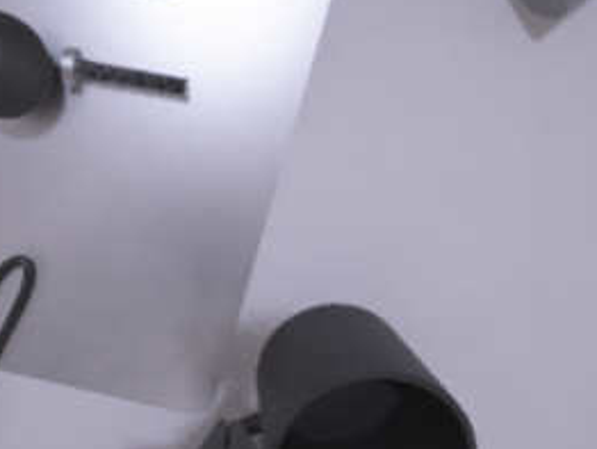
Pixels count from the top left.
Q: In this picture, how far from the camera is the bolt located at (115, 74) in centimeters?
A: 22.3
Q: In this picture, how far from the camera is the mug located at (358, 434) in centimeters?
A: 27.2
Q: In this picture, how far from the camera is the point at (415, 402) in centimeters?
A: 25.1
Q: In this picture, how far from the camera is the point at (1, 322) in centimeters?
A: 24.1
